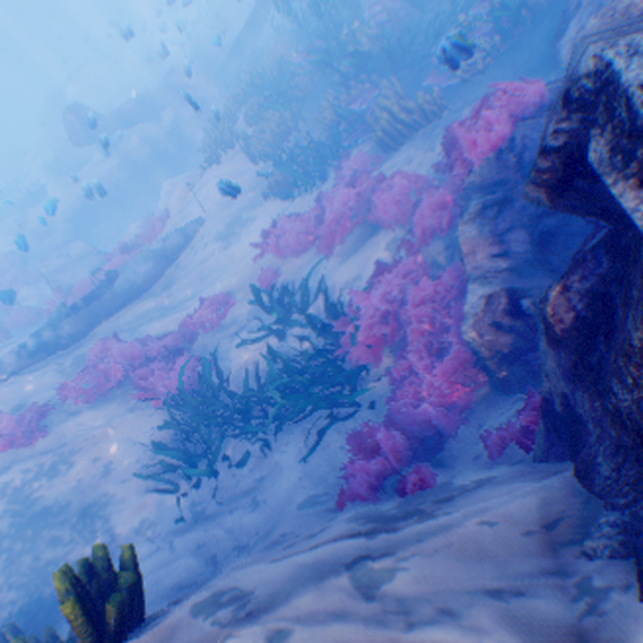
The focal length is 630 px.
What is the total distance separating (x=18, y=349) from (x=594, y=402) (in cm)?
1379

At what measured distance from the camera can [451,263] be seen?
8913mm

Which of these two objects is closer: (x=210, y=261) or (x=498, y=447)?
(x=498, y=447)

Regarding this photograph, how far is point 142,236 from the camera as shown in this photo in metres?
19.1

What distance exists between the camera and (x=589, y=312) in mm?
4733

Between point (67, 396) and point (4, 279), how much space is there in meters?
15.8

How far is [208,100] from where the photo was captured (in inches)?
1109

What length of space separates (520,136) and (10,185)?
40778mm

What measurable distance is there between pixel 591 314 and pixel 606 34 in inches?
71.3

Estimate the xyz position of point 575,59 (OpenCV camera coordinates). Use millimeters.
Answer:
(1577, -1647, 4661)

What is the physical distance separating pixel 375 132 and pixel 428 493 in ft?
34.8

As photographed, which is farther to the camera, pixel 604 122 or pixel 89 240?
pixel 89 240

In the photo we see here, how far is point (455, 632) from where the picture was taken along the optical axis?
301 centimetres

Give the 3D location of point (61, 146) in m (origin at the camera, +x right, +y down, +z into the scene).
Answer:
(-14.91, -9.82, 35.04)

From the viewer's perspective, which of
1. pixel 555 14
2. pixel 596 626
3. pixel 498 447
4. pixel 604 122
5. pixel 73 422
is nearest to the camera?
pixel 596 626

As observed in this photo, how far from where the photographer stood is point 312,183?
15863mm

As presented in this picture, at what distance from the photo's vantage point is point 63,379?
44.5 ft

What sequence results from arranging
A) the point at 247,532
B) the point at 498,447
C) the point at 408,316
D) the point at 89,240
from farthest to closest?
1. the point at 89,240
2. the point at 408,316
3. the point at 247,532
4. the point at 498,447

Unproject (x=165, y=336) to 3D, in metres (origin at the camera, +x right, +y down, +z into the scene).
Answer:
(-3.42, 0.36, 13.22)

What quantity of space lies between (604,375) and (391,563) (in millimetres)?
2029

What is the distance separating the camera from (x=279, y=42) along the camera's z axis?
77.3 feet

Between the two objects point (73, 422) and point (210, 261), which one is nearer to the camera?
point (73, 422)

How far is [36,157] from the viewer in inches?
1616
